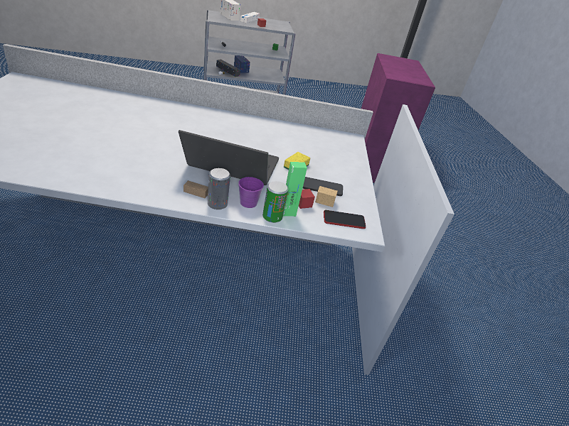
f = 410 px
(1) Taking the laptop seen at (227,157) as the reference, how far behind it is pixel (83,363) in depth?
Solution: 0.21 m
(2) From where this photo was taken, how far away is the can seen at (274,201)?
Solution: 1.25 m
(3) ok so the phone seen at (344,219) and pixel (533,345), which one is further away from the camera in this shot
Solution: Pixel (533,345)
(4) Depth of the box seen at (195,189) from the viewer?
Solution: 1.33 m
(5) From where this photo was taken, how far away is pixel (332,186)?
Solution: 1.51 m
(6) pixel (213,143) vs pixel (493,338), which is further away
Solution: Pixel (493,338)
